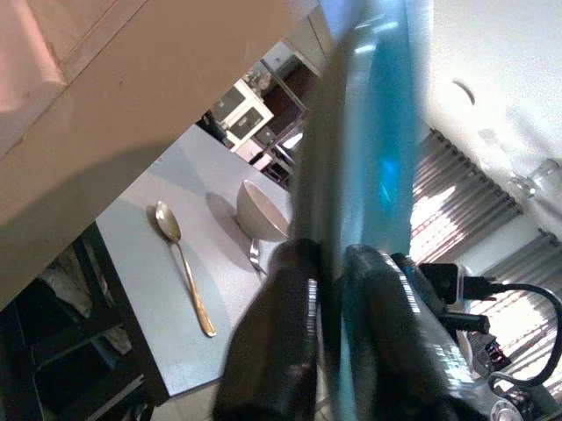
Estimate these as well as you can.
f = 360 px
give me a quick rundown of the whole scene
The view is tilted, showing a pale tabletop with a few tableware items on it and a tan surface filling the upper left. Dark gripper fingers and a blurry blue object take up the middle of the frame. Corrugated, shutter-like panels and a white ceiling are on the right.
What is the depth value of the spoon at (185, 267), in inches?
~18.2 inches
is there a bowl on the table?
Yes, there's a light-colored bowl on the table.
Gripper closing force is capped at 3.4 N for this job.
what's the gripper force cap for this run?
The gripper closing force is capped at 3.4 N.
